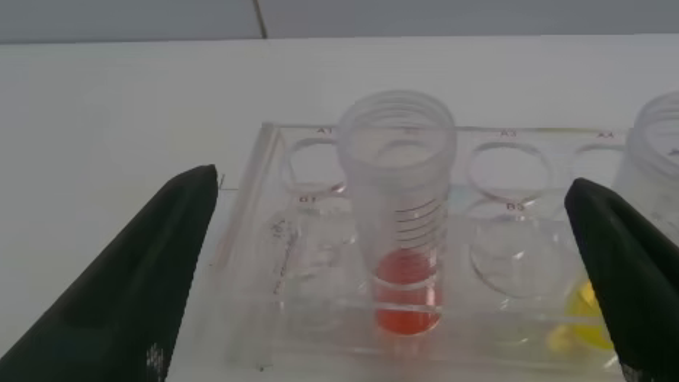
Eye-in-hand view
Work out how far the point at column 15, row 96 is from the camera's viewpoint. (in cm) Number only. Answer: 36.7
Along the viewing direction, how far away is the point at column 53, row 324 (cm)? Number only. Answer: 7.9
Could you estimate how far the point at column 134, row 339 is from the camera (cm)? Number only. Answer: 8.3
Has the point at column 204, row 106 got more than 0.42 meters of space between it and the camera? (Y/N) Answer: N.
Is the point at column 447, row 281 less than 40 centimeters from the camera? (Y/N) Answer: Y.
